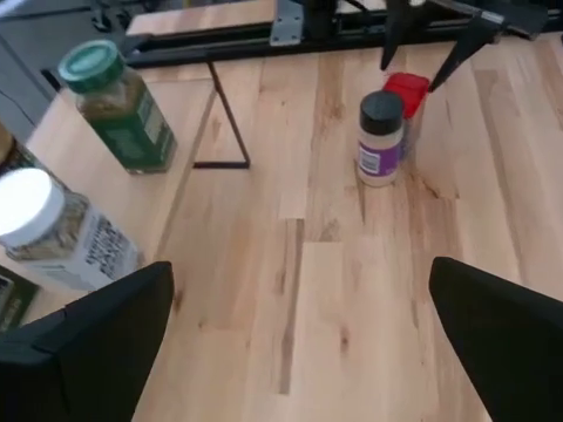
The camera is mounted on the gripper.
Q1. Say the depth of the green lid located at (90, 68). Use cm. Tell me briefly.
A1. Somewhere near 26.1 cm.

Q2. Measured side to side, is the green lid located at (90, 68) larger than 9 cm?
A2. no

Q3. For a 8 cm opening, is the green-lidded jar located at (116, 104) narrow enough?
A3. yes

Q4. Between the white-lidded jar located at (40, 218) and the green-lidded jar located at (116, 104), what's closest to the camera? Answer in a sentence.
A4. It's the white-lidded jar.

